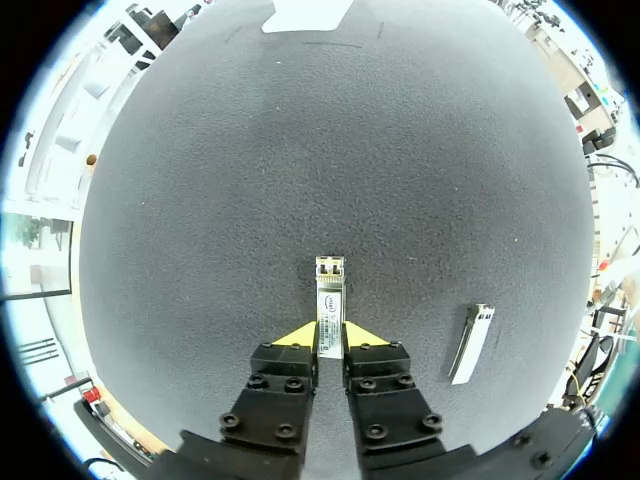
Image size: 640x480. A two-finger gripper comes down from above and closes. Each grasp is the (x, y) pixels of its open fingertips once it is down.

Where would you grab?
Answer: [[447, 344], [488, 344]]

